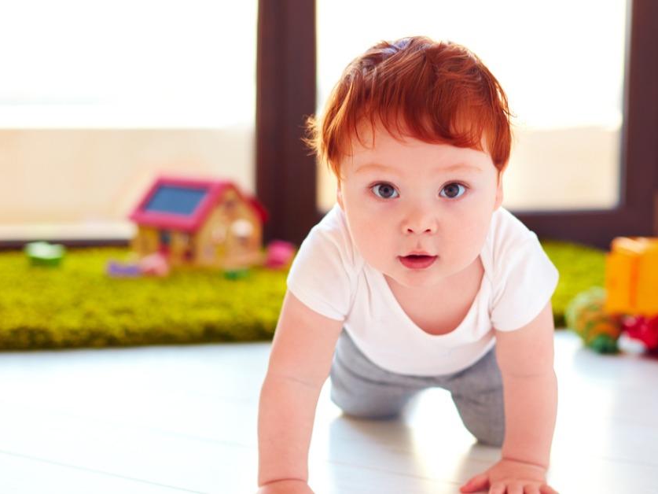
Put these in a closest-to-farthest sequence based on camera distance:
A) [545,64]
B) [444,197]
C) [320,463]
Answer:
[444,197]
[320,463]
[545,64]

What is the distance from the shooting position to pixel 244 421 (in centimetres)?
117

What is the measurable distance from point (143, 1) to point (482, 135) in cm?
214

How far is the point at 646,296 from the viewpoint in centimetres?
147

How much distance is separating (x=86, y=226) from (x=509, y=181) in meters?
1.29

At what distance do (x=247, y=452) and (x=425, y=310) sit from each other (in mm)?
261

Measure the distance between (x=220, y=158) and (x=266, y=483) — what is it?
2.31 meters

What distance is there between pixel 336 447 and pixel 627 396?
1.49ft

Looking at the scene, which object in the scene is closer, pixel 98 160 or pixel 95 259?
pixel 95 259

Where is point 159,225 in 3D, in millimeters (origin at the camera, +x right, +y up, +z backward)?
(-374, 48, -2108)

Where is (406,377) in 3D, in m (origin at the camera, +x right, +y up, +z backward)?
(0.09, -0.15, -1.10)

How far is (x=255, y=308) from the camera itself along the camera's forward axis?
1706 mm

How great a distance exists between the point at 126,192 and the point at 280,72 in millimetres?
951

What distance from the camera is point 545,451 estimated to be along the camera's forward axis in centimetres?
94

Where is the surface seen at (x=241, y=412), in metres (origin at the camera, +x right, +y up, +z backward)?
(-0.11, -0.21, -1.21)

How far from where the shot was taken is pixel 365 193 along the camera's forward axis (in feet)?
2.81

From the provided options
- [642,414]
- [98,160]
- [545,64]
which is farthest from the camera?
[98,160]

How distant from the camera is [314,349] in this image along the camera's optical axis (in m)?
0.92

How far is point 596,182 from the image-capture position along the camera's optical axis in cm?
279

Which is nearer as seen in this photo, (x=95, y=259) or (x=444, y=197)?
(x=444, y=197)

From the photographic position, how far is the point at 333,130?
0.86 m

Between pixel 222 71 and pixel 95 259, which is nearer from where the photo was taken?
pixel 95 259

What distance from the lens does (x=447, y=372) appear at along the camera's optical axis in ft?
3.55
